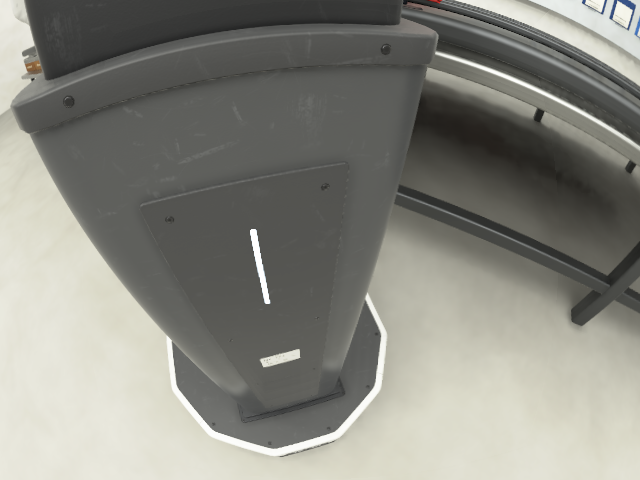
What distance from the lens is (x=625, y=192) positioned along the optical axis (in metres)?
1.759

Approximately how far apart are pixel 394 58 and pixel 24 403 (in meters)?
1.485

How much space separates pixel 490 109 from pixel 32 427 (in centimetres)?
374.5

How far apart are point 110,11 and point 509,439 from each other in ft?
3.995

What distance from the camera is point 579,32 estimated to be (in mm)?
3317

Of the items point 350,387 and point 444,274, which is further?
point 444,274

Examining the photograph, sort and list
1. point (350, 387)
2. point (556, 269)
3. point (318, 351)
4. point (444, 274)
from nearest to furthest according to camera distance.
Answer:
point (318, 351), point (350, 387), point (556, 269), point (444, 274)

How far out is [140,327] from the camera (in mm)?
949

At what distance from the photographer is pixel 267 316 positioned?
9.66 inches

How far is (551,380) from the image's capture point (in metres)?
0.839

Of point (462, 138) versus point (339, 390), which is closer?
point (339, 390)

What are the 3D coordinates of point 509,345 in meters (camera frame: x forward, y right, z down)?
(0.948, 0.715, 0.398)

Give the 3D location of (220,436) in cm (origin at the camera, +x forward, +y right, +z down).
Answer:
(54.3, -21.7, 42.8)

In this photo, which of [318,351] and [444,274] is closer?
[318,351]

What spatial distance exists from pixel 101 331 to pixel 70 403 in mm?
314

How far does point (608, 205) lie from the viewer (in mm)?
1587

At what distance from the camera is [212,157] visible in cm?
12.7

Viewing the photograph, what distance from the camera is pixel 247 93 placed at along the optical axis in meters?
0.110

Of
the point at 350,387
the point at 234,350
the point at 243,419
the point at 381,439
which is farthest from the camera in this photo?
the point at 381,439

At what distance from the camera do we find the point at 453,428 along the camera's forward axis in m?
0.768

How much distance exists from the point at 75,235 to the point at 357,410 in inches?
60.07

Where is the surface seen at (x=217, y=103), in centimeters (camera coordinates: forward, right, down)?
(10.9, -4.1, -5.5)

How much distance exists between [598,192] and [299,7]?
2739mm
